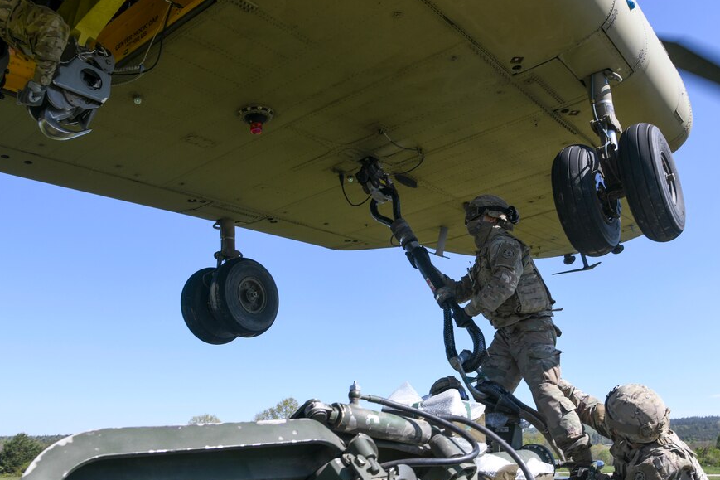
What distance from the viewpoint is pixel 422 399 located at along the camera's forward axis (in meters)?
3.90

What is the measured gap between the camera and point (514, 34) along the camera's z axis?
4.57 metres

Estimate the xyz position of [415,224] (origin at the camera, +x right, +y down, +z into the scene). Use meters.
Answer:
(0.62, -0.17, 7.94)

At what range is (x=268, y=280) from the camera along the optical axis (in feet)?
24.6

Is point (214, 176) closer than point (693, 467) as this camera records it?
No

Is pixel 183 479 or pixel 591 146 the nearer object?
pixel 183 479

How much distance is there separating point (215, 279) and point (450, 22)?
3931 millimetres

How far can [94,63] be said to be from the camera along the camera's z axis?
4220 millimetres

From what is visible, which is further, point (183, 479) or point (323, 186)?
point (323, 186)

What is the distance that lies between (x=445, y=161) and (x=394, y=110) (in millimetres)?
1080

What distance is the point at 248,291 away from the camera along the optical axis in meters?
7.35

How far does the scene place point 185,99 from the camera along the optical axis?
204 inches

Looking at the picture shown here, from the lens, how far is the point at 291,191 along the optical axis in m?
6.87

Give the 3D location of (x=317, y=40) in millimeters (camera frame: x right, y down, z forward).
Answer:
(-262, -1246, 4526)

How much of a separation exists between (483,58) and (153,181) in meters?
3.26

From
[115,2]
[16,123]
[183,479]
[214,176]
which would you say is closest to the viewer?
[183,479]

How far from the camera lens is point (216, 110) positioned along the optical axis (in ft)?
17.6

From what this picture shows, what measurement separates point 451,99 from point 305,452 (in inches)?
147

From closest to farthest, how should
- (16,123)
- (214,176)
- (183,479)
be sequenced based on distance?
(183,479) < (16,123) < (214,176)

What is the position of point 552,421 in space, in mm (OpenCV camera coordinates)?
(1289, 1216, 4712)

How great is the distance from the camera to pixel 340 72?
4.90 metres

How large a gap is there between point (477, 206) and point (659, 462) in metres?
2.49

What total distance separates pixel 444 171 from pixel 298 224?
1.88 metres
